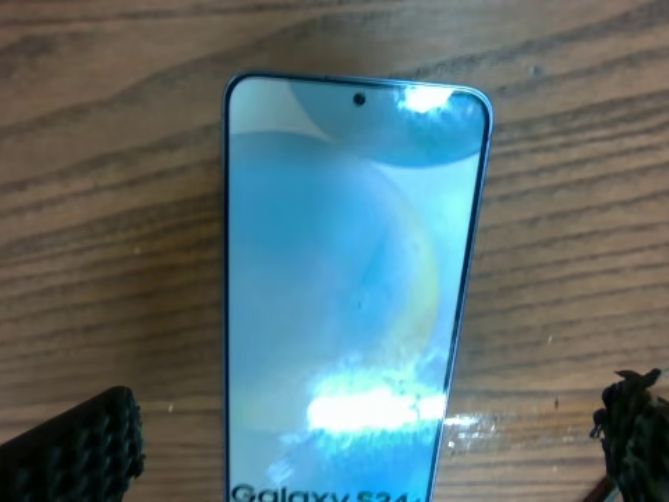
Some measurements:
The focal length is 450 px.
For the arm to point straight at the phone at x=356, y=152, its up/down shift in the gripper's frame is 1.6 inches up.
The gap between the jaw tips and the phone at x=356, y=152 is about 2.8 inches.
